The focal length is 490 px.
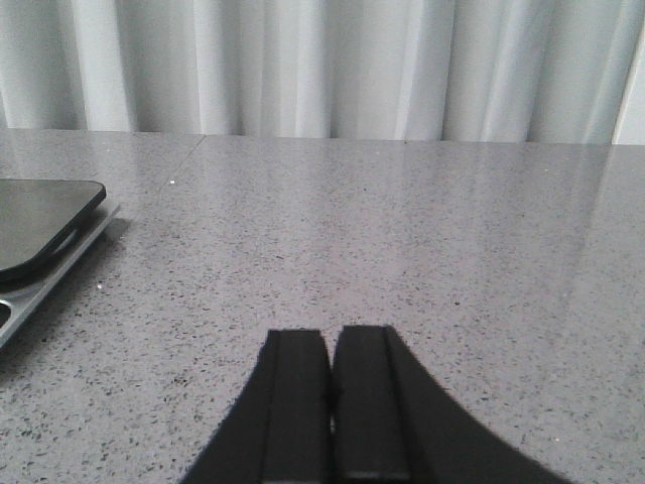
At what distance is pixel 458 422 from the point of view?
0.244ft

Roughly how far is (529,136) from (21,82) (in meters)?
0.703

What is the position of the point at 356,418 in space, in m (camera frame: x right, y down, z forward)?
(0.006, 0.031, 0.081)

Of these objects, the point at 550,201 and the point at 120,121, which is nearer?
the point at 550,201

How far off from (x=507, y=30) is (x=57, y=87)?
0.611 meters

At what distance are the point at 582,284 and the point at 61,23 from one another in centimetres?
69.7

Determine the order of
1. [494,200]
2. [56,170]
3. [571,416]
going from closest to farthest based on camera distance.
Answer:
[571,416], [494,200], [56,170]

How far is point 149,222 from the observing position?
405mm

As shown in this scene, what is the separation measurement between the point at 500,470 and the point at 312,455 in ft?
0.082

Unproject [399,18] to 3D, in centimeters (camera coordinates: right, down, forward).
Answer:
(10.4, -27.3, 64.6)

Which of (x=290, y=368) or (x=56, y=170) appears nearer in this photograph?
(x=290, y=368)

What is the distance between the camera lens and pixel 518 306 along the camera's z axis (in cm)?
30.9

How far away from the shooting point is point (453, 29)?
0.660 m

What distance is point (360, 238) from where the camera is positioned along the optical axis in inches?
15.37

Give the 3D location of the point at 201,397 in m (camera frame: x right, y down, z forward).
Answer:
(-0.054, 0.077, 0.230)

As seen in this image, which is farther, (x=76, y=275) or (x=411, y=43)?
(x=411, y=43)

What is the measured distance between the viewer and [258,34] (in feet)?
2.180

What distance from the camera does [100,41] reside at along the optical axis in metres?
0.646

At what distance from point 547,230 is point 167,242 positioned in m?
0.307

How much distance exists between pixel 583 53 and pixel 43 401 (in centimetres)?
70.6

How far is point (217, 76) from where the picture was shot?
66.4 cm

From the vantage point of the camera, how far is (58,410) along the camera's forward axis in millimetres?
220

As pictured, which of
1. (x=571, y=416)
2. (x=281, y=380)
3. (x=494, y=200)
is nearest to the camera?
(x=281, y=380)
